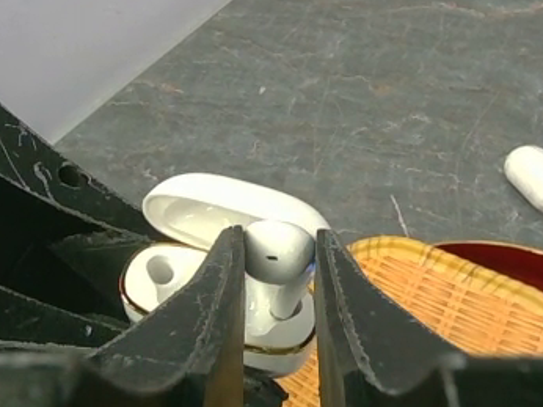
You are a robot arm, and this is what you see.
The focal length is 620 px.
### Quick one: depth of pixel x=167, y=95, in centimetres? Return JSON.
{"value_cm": 68.1}

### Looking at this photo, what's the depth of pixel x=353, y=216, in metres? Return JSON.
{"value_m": 0.528}

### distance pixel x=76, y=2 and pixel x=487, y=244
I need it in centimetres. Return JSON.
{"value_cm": 52.4}

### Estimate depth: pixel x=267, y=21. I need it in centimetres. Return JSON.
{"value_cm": 72.2}

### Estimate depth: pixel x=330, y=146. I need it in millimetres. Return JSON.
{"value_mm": 581}

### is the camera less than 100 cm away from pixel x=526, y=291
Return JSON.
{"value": true}

